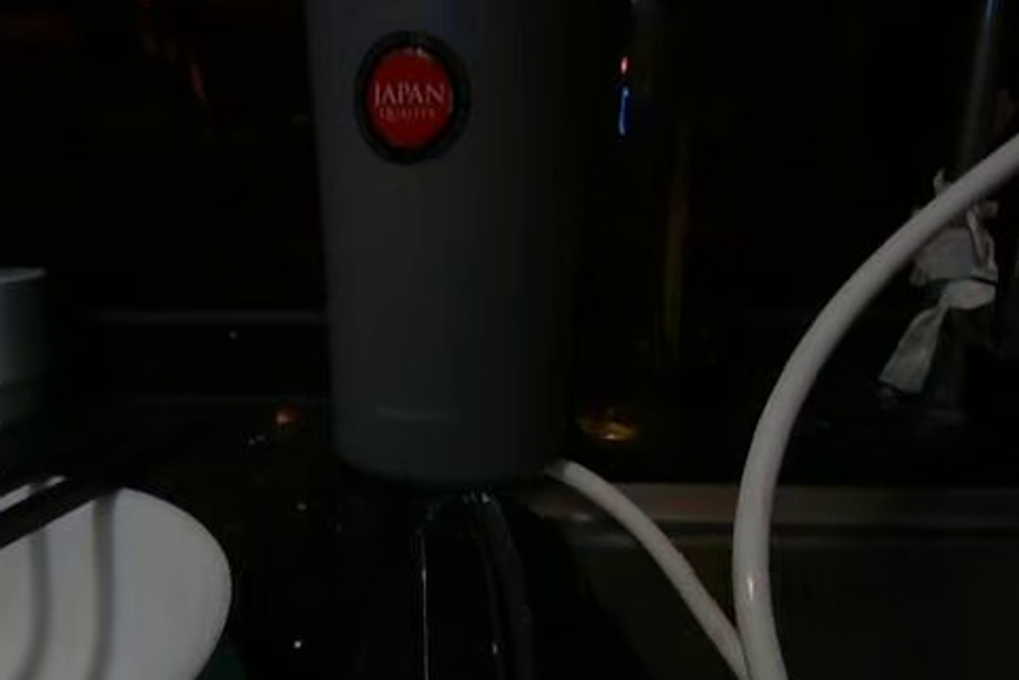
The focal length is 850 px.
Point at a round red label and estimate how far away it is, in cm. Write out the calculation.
Pixel: (412, 90)
Endpoints: (413, 34), (413, 159)
Size in the image = 159 − 34 = 125 px
Actual size ≈ 4.6 cm
Depth = focal length × actual size / size in the image = 850 × 4.6 / 125 = 31.3 cm
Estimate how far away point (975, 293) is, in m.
0.38
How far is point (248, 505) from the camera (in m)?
0.35
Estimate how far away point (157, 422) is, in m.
0.46
